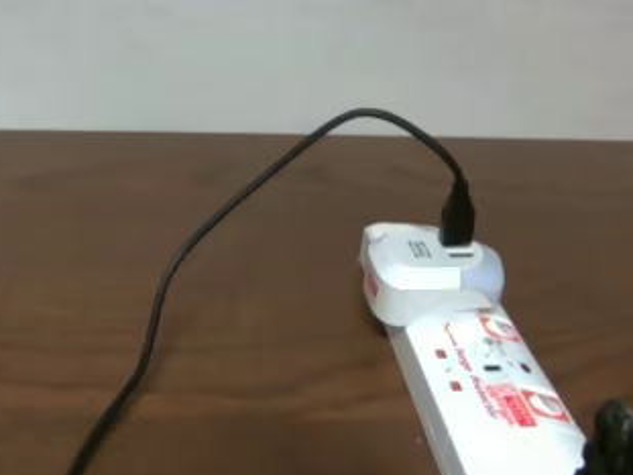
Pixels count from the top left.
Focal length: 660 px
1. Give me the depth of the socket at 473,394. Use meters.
Roughly 0.31 meters.
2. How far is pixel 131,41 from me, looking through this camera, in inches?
Roughly 22 inches.
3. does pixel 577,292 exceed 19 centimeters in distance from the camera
Yes.
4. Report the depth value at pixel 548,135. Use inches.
Roughly 26 inches.
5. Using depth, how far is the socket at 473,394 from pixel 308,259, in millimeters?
Roughly 155 millimeters.
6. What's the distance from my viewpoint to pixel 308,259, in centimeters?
Roughly 43 centimeters.
